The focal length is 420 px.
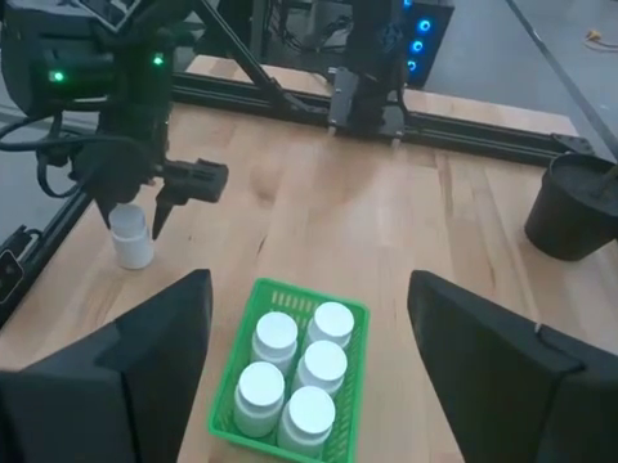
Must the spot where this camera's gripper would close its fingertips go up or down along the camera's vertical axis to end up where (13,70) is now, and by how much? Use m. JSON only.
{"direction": "up", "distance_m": 0.139}

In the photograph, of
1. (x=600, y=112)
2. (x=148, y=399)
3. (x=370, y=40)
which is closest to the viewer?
(x=148, y=399)

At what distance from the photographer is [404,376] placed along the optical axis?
430 mm

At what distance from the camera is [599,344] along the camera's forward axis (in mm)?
494

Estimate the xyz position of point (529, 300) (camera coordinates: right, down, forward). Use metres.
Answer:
(0.262, 0.082, 0.523)

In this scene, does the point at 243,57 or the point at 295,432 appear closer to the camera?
the point at 295,432

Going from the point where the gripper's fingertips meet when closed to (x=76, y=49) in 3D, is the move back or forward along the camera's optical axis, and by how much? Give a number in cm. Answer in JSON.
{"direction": "forward", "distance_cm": 18.2}

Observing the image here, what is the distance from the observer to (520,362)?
69 millimetres

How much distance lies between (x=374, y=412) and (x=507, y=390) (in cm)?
35.9

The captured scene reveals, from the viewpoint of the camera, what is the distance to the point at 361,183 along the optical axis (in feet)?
2.065

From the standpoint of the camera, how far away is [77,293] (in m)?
0.431

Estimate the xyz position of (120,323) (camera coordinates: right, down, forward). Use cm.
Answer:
(-3.4, 1.7, 7.3)

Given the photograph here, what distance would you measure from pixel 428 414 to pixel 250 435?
17.5cm

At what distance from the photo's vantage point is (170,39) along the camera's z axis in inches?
13.21

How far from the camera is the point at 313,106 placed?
0.748 metres

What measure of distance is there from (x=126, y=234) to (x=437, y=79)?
283.3cm

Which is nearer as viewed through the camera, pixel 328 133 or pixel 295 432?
pixel 295 432

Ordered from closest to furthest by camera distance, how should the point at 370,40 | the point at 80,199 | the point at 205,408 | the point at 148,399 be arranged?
the point at 148,399 < the point at 205,408 < the point at 80,199 < the point at 370,40

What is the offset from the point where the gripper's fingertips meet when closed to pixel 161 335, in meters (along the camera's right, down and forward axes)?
(-0.025, 0.000, -0.040)

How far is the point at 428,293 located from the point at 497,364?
25 millimetres

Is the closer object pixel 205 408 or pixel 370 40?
pixel 205 408

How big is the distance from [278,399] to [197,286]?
0.837 feet

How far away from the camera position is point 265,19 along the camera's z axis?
1.959 m

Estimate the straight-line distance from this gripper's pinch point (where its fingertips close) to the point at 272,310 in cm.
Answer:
32.7

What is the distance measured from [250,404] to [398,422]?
0.157 metres

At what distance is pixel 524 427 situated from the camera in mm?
69

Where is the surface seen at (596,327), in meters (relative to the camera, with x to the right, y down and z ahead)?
(0.328, 0.110, 0.509)
